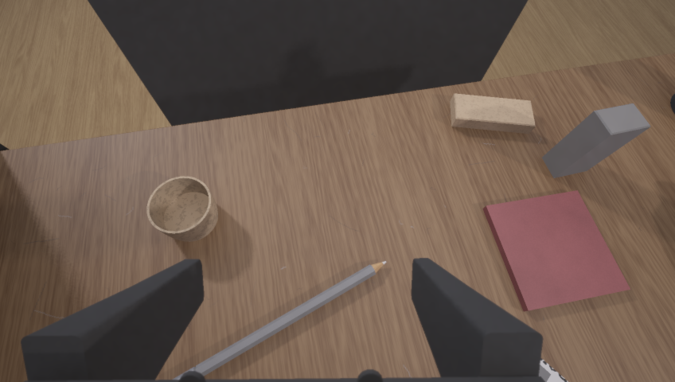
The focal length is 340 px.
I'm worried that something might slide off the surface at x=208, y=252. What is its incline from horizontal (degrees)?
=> 0°
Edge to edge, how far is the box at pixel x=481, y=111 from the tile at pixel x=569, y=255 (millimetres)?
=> 55 mm
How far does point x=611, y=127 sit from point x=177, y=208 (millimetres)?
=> 281 mm
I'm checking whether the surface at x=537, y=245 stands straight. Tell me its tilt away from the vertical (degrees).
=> 90°
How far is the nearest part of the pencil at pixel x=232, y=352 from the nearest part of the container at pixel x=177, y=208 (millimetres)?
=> 69 mm
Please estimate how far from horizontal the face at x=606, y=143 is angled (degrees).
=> 90°
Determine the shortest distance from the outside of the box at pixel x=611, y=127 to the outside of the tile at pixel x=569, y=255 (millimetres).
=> 14 mm
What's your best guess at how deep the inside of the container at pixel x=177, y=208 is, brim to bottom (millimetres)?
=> 19 mm
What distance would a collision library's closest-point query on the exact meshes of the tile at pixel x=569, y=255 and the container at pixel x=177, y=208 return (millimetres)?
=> 185 mm
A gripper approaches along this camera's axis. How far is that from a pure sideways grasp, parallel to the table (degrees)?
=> 65°
